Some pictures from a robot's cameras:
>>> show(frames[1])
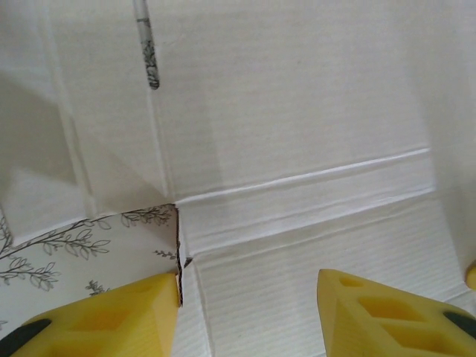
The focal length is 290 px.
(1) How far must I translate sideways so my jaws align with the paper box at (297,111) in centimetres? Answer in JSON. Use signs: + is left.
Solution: {"left_cm": -2.3}
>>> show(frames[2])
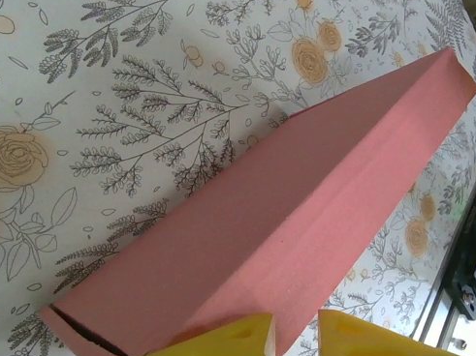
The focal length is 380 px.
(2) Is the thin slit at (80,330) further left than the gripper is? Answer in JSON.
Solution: {"estimate": true}
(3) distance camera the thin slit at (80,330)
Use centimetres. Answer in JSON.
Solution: {"estimate_cm": 13.2}
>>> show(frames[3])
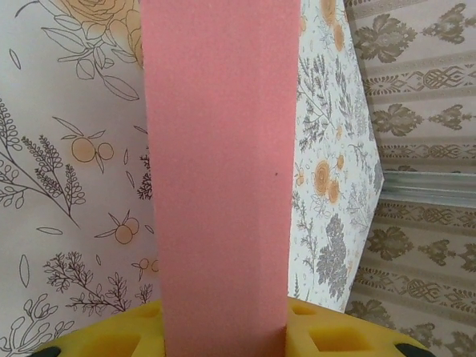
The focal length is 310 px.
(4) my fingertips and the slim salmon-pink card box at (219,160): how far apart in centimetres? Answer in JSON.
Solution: {"estimate_cm": 5.3}
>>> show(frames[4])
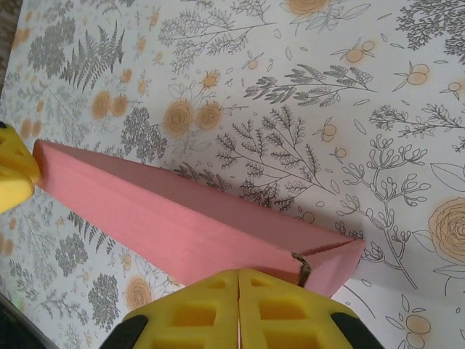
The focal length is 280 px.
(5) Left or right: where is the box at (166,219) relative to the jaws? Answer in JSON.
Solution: {"estimate": "left"}
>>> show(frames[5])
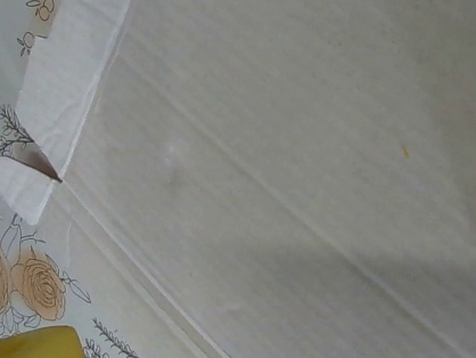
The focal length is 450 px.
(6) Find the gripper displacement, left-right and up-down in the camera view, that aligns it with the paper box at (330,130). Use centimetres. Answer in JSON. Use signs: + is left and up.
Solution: {"left_cm": -0.7, "up_cm": 3.5}
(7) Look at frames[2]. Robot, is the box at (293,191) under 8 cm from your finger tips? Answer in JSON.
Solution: {"estimate": true}
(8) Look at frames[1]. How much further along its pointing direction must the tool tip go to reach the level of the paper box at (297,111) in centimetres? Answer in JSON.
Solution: {"estimate_cm": 6.0}
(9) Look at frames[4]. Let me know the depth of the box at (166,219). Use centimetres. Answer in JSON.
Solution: {"estimate_cm": 11.7}
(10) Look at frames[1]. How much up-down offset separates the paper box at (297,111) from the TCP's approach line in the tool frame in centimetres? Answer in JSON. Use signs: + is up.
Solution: {"up_cm": 4.2}
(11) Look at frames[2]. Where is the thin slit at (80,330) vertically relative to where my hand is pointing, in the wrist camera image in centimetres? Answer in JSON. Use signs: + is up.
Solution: {"up_cm": -3.0}
